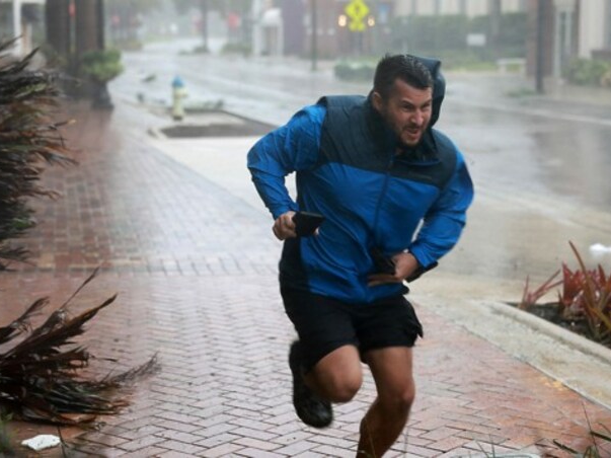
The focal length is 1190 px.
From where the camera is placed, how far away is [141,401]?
5.96m

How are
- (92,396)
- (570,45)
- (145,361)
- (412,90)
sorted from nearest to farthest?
(412,90) → (92,396) → (145,361) → (570,45)

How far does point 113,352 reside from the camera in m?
6.97

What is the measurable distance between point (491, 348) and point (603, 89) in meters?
32.7

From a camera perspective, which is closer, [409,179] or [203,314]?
[409,179]

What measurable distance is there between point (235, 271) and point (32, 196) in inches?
130

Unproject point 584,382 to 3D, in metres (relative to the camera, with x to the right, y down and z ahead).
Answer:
(1.50, 0.83, 6.39)

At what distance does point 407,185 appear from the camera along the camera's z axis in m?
4.35

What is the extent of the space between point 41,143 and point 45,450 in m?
1.97

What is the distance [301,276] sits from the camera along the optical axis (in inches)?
174

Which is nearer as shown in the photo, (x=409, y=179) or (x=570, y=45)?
(x=409, y=179)

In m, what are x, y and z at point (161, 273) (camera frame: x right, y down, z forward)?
(-1.15, 0.35, 9.56)

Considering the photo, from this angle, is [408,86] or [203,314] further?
[203,314]

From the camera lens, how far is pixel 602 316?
720cm

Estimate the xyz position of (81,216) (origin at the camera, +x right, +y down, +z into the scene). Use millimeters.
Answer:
(-2305, -130, 12374)

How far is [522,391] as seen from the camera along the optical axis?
6210mm

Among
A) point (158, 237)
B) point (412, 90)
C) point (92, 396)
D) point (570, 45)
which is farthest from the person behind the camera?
point (570, 45)

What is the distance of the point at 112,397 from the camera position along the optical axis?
19.2 feet

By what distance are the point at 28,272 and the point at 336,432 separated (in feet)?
15.3

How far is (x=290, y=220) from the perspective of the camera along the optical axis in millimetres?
4168

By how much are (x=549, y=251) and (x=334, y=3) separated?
6344 cm

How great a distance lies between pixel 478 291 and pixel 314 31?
53.7 meters

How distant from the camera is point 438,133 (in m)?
4.52
